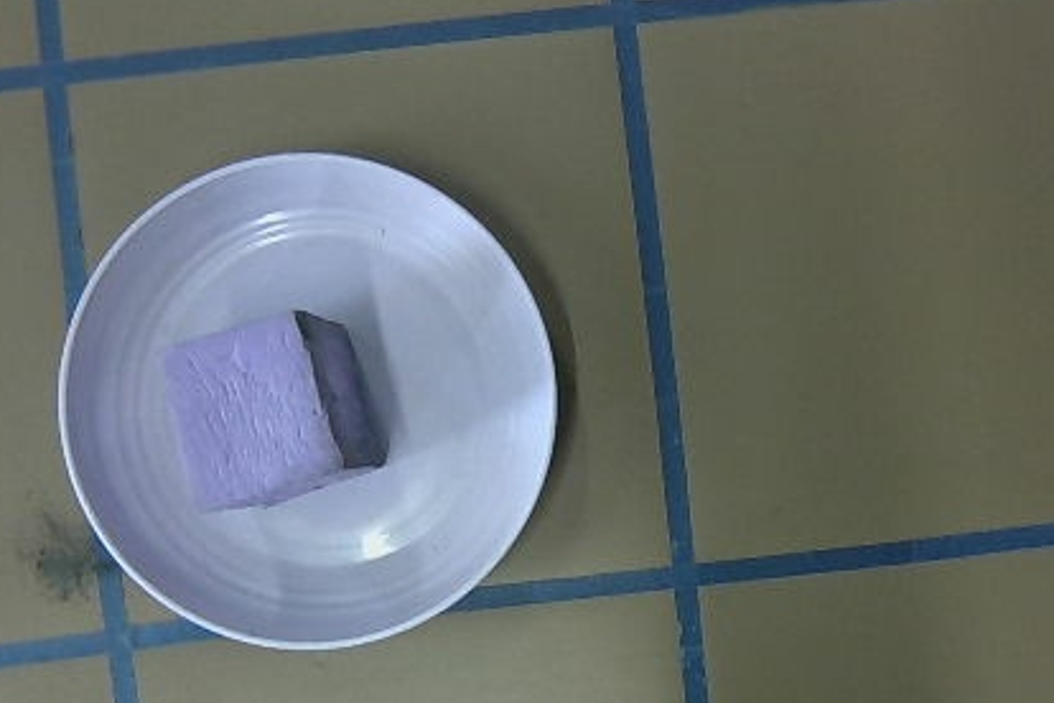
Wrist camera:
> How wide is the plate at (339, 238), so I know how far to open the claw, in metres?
Just about 0.197 m.
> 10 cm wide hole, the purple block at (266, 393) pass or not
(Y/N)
Y
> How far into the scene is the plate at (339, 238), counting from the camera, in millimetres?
490 mm from the camera.
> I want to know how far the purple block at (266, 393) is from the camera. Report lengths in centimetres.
Around 43.4 cm.
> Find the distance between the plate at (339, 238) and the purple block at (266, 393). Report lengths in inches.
roughly 3.5 in
